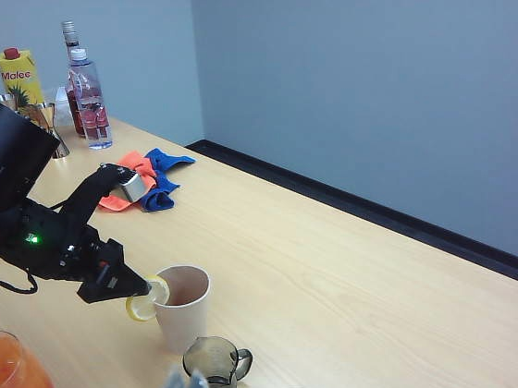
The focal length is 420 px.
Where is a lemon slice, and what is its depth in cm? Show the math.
Pixel: (139, 305)
Opposite edges: (131, 318), (165, 281)
Size in the image = √((165 - 131)² + (318 - 281)²) = 50 px
Actual size ≈ 5.4 cm
Depth = focal length × actual size / size in the image = 420 × 5.4 / 50 = 45.4 cm
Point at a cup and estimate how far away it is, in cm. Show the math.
Pixel: (223, 364)
Opposite edges: (183, 358), (236, 383)
Size in the image = √((236 - 183)² + (383 - 358)²) = 59 px
Actual size ≈ 6.3 cm
Depth = focal length × actual size / size in the image = 420 × 6.3 / 59 = 44.8 cm
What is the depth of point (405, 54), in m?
1.622
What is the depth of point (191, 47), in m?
2.526
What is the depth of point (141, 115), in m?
2.474
